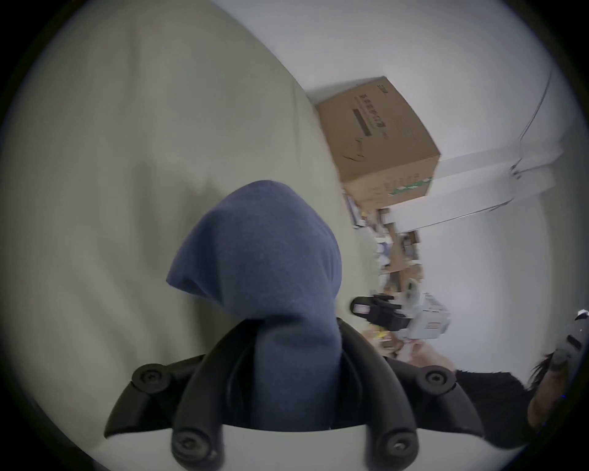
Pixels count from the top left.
Measured from the camera, the surface at column 154, row 212 is 108 millimetres away.
Measured from the camera, the surface at column 371, row 112 is 697 millimetres away.
Measured from the camera, the surface at column 409, row 306 is 277 millimetres away.
Measured from the camera, the surface at column 367, row 213 is 1164 millimetres away.
Measured from the camera, the surface at column 256, row 109 is 273 millimetres away.
